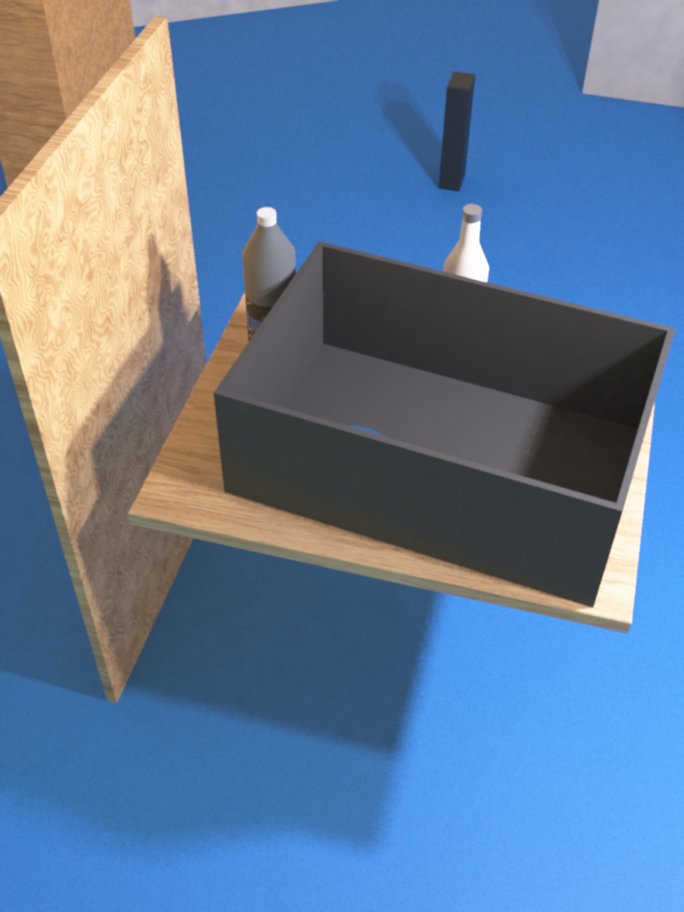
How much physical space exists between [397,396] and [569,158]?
199.0 centimetres

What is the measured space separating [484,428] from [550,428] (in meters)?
0.112

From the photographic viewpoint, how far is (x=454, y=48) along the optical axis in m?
4.064

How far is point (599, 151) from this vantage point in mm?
3581

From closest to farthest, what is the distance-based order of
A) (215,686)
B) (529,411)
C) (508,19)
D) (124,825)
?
(529,411) → (124,825) → (215,686) → (508,19)

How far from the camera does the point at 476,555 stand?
63.29 inches

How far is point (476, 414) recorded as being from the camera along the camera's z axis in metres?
1.859

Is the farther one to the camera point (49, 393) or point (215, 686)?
point (215, 686)

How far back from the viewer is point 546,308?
173.7 centimetres

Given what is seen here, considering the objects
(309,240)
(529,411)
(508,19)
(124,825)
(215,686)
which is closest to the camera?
(529,411)

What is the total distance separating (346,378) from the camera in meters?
1.917

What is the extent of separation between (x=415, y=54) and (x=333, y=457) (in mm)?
2885

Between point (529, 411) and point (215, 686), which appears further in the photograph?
point (215, 686)

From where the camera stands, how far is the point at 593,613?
1.584 metres

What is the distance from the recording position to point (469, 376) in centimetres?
190.0

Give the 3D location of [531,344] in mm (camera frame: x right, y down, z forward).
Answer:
(314, -185, 1799)

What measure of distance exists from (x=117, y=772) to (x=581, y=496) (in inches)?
44.07

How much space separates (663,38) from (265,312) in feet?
8.052

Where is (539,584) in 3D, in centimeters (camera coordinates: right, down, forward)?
(29.1, 19.0, 160.0)

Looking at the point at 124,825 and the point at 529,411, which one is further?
the point at 124,825

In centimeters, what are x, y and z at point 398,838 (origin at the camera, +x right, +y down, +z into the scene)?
(10.4, 70.0, 198.6)

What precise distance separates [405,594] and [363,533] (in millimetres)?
714

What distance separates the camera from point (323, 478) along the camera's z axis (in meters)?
1.619
